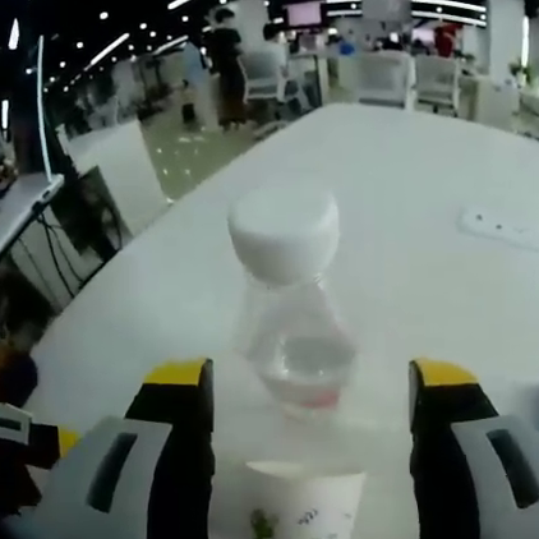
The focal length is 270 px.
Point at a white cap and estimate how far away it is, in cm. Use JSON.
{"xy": [284, 225], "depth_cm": 7.0}
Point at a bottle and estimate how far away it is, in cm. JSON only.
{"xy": [293, 339], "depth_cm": 9.8}
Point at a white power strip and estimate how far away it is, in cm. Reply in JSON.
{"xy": [483, 224], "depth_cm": 32.7}
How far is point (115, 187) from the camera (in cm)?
141.1
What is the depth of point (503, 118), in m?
2.022
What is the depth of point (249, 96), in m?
2.446
